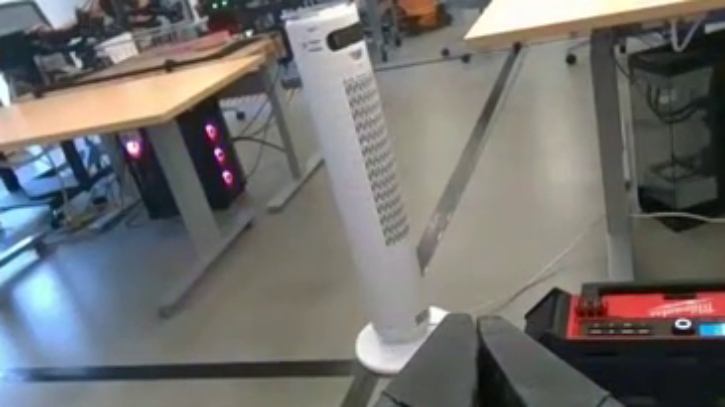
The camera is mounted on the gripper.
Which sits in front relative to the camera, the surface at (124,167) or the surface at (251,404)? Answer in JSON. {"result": "surface at (251,404)"}
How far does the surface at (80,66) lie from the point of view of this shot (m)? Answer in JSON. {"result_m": 3.18}
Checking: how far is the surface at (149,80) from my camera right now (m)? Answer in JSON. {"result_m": 2.68}
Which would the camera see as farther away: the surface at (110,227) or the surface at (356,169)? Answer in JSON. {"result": "surface at (110,227)"}
